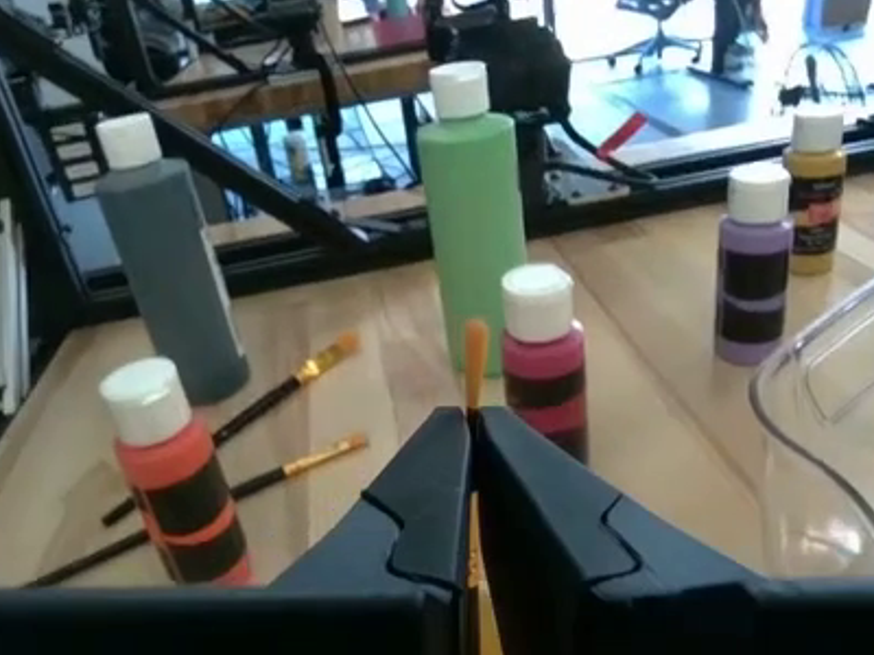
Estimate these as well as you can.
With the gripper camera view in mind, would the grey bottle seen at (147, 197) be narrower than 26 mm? no
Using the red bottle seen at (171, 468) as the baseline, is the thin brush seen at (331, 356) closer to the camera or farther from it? farther
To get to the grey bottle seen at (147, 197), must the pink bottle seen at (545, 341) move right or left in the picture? left
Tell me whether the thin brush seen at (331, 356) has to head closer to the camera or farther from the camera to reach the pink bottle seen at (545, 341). closer
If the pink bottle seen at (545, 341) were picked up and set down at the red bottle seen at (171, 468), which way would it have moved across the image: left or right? left
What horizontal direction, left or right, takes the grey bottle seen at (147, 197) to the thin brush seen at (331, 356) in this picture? right
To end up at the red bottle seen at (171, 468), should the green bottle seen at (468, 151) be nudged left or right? left
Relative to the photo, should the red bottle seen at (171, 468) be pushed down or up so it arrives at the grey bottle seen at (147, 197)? up
